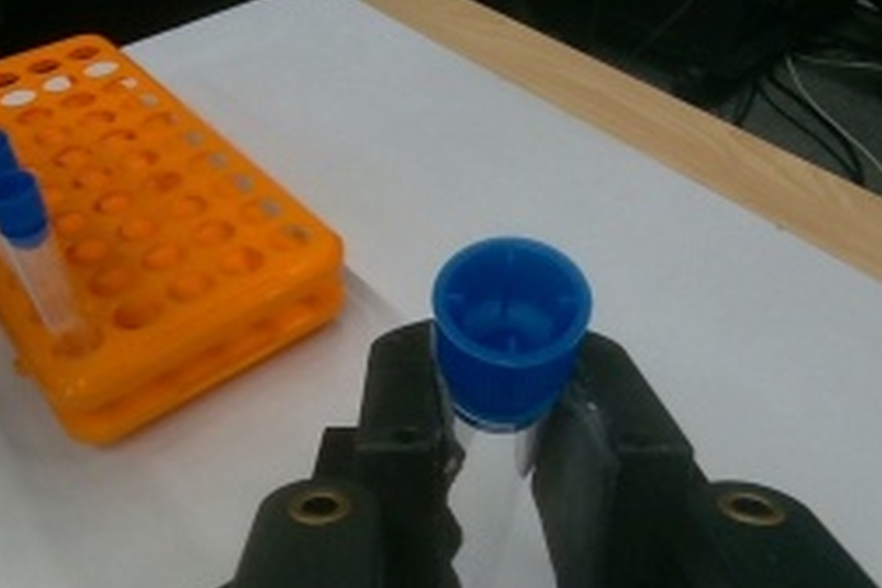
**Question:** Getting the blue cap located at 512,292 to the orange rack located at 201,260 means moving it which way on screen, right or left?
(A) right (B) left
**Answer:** (B) left

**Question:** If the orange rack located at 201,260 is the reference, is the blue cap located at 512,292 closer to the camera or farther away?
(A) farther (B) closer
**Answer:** (B) closer

